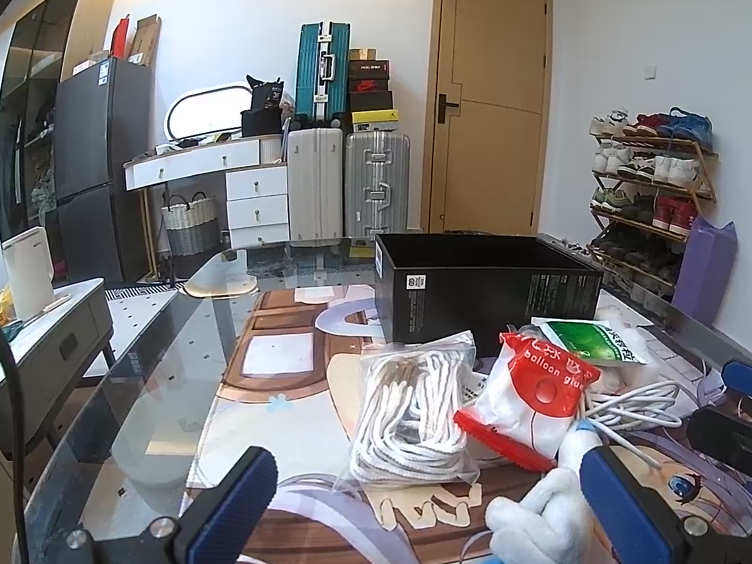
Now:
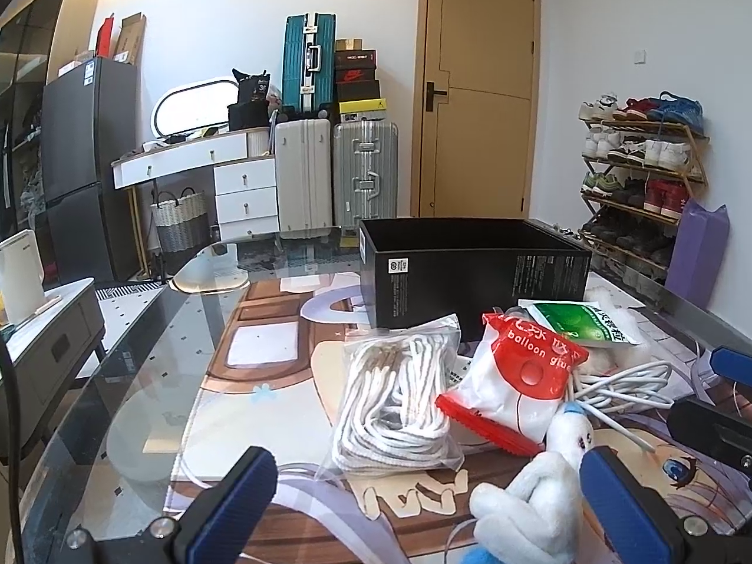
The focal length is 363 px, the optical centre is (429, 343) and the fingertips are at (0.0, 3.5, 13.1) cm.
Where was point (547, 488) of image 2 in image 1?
[560, 503]
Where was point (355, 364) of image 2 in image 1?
[373, 378]
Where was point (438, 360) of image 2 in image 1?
[455, 377]
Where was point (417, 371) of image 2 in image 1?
[435, 387]
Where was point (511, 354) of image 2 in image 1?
[527, 373]
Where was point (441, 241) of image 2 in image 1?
[457, 258]
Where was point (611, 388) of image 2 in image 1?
[621, 407]
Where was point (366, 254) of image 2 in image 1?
[383, 269]
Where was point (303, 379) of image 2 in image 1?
[319, 390]
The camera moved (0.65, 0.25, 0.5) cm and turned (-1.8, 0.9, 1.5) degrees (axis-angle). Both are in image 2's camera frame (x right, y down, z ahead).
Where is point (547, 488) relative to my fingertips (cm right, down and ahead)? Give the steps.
Same point in image 1: (560, 503)
Lens distortion: too large to triangulate
Depth ≈ 12.3 cm
Right of the camera ≈ 4.4 cm
Down from the camera ≈ 5.4 cm
From the fingertips = (right, down, depth) − fingertips = (4.4, 5.4, 12.3) − (0.0, 3.5, 13.1) = (4.4, 1.9, -0.8) cm
Would closing now pinch that exact spot? maybe
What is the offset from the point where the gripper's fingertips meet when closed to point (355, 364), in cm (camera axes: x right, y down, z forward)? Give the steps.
Same point in image 1: (373, 378)
Lens distortion: small
With the camera's turn undone = (373, 378) rotated by (1.8, -0.9, -1.5) degrees = (368, 368)
Shift in x = 368 − 355 = 13 px
Pixels from centre = 368 − 429 = -61 px
Depth = (focal length × move right − pixels from centre × move ahead) ÷ shift = (363 × 0.65 − (-61) × 0.5) ÷ 13 = (235.95 − (-30.5)) ÷ 13 = 266.45 ÷ 13 = 20.5 cm
Right of the camera = (x − centre x) × depth ÷ focal length = (355 − 429) × 20.5 ÷ 363 = -4.2 cm
Down from the camera = (y − centre y) × depth ÷ focal length = (364 − 343) × 20.5 ÷ 363 = 1.2 cm
From the fingertips = (right, down, depth) − fingertips = (-4.2, 1.2, 20.5) − (0.0, 3.5, 13.1) = (-4.2, -2.3, 7.4) cm
Would closing now pinch that exact spot? no
